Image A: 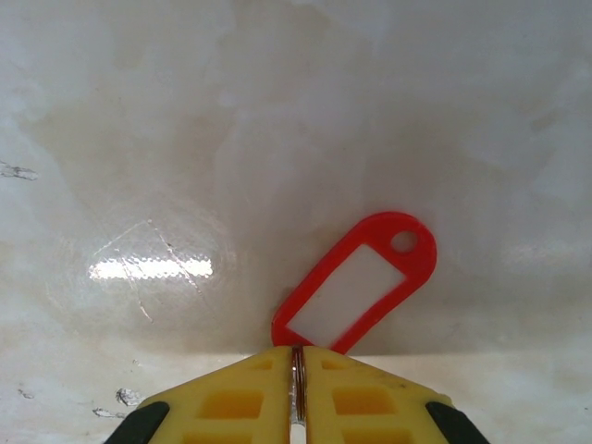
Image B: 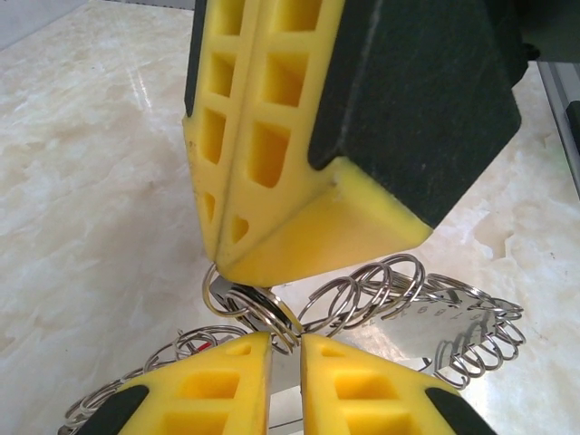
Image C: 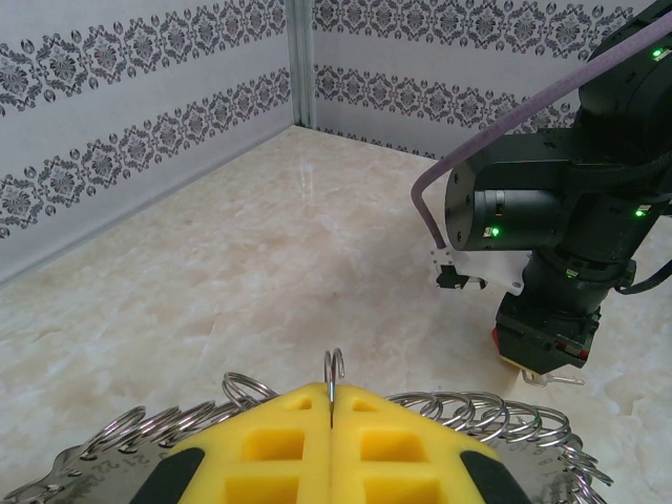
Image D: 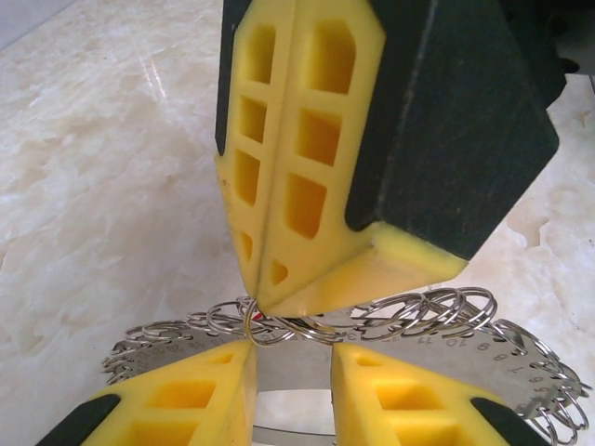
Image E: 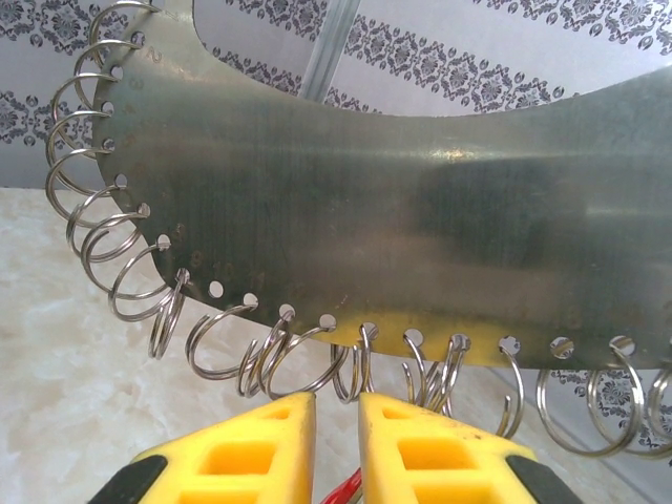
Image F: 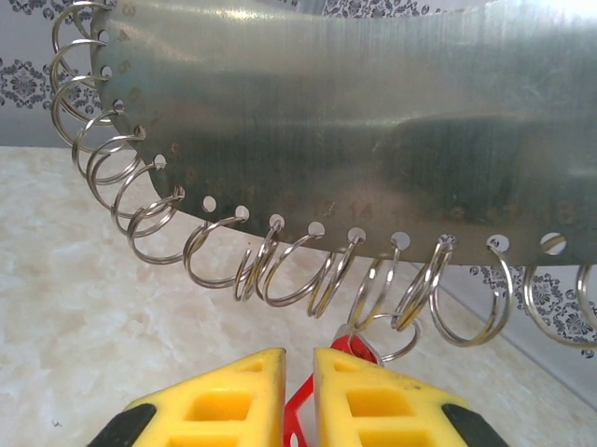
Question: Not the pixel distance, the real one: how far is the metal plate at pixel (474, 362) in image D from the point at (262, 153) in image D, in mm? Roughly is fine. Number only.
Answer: 109

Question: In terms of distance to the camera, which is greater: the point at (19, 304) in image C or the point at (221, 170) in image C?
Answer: point at (221, 170) in image C

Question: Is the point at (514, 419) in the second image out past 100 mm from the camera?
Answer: yep

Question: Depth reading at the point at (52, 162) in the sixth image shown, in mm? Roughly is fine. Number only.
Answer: 522

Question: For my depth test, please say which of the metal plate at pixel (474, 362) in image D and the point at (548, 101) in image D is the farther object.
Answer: metal plate at pixel (474, 362) in image D

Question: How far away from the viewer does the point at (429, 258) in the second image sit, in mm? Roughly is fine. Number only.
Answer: 263

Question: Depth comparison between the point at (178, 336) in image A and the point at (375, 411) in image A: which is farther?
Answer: point at (178, 336) in image A

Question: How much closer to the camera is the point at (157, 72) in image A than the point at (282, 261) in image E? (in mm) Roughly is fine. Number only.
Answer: 21

